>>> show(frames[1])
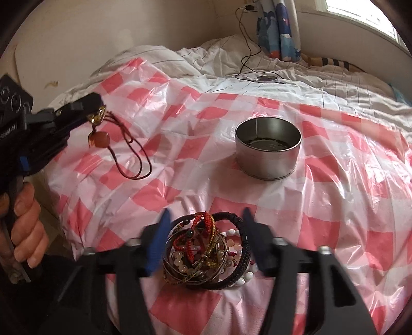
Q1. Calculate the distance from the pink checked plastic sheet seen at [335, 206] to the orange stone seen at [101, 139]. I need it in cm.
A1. 25.7 centimeters

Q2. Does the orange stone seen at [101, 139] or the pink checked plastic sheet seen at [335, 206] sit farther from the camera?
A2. The pink checked plastic sheet

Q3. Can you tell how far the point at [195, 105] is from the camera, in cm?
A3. 38.7 centimeters

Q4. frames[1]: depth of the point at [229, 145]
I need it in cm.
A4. 26.8 centimeters

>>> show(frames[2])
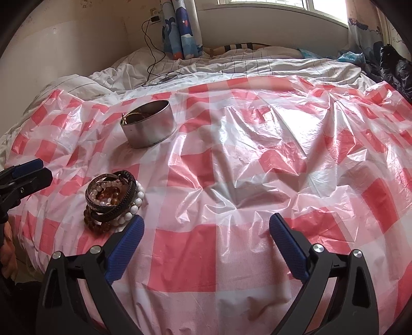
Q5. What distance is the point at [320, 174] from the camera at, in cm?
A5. 15.0 centimeters

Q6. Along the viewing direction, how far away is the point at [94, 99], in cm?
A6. 47.5 centimeters

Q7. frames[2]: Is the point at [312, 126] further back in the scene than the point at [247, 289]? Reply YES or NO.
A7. YES

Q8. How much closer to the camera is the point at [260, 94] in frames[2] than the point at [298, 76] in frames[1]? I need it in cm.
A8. 19.9 centimeters

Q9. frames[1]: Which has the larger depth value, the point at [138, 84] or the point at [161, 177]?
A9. The point at [138, 84]

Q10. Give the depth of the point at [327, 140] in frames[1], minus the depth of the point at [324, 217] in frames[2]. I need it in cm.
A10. 10.9 centimeters

